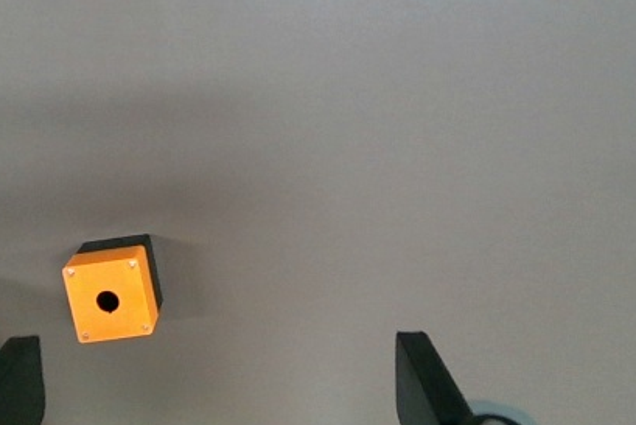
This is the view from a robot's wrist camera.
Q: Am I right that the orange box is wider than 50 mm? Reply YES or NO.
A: YES
